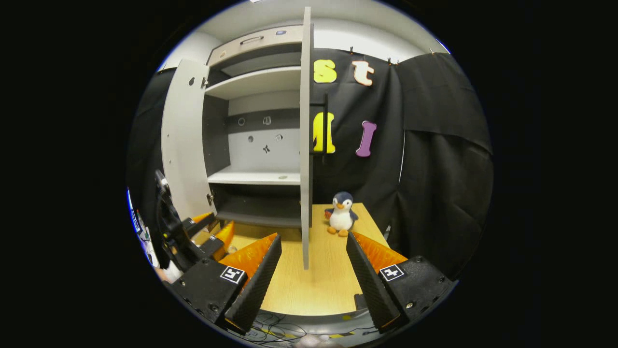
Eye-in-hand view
> Estimate depth: the toy penguin at column 342, row 213. (in mm) Format: JSON
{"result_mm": 632}
> How far into the scene is the point at column 383, row 155, counting from the camera in mm? Format: JSON
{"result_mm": 1019}
> So how far away from us is the point at column 357, row 226 in this picture in mm? Format: JSON
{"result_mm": 700}
> Tell me the distance from the viewpoint to the point at column 361, row 267. (in mm) Format: JSON
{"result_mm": 92}
> At what distance from the camera does the point at column 235, row 141 appear in mm? Format: JSON
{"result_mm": 652}
> From the camera, how far is the point at column 225, row 270 in mm? Format: JSON
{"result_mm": 64}
> The point at column 312, row 249 and the point at column 328, row 262: which is further from the camera? Format: JSON
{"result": "point at column 312, row 249"}
